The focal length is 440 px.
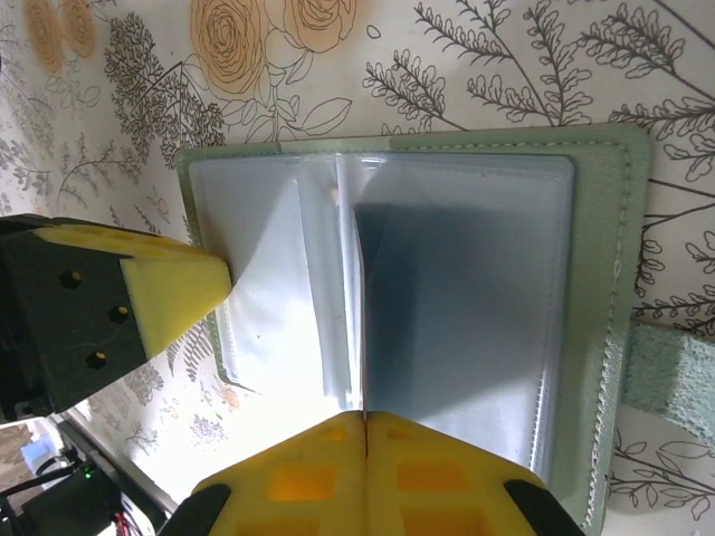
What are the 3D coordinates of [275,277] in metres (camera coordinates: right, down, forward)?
(-0.031, 0.004, 0.159)

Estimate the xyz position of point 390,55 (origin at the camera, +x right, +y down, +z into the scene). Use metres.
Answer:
(0.008, -0.054, 0.110)

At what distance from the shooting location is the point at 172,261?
0.15 metres

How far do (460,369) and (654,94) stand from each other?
79 mm

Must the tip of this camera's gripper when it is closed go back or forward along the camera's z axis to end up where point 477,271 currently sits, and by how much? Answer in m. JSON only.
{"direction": "forward", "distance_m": 0.018}

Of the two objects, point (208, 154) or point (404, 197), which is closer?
point (404, 197)

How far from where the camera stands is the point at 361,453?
72 millimetres

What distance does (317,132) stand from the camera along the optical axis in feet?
0.43

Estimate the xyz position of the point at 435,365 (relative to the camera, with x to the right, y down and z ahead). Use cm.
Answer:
(2.2, 2.9, 12.7)

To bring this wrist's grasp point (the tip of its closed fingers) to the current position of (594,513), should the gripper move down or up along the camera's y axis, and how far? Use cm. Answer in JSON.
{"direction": "down", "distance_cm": 3.1}

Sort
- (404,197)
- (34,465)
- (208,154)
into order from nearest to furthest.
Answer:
(404,197), (208,154), (34,465)

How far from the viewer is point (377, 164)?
121mm

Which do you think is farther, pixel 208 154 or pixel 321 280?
pixel 208 154

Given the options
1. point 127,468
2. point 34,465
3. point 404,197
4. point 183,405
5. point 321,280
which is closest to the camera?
point 404,197

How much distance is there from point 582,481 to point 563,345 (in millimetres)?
41

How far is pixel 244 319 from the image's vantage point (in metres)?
0.18

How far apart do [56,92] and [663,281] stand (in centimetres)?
28.6

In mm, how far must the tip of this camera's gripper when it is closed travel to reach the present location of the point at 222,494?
39

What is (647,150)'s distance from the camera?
3.31 inches

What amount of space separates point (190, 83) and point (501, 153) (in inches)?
4.78

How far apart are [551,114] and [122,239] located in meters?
0.14

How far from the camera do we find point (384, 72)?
0.369ft

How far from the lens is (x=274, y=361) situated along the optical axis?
0.579ft

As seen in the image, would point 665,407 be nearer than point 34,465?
Yes

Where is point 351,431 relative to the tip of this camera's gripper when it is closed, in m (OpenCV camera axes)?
(-0.003, -0.005, -0.013)

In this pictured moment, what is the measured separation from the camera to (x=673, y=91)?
0.08 metres

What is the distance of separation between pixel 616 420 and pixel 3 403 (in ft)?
0.59
